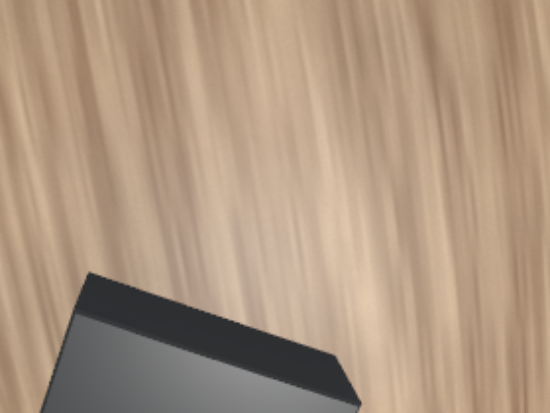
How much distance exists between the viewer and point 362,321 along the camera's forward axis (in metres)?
0.23

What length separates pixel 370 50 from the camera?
0.21m

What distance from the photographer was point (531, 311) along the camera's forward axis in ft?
0.76

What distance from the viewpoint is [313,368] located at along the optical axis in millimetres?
204
